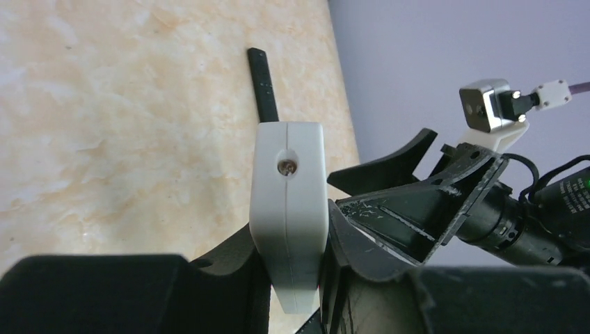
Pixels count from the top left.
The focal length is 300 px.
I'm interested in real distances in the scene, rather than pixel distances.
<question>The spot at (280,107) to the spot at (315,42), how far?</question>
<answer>25.8 cm.</answer>
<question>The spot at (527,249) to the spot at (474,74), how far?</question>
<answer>55.9 cm.</answer>
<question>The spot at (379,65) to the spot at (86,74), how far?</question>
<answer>70.2 cm.</answer>
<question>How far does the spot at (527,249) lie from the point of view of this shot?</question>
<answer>26.2 cm.</answer>
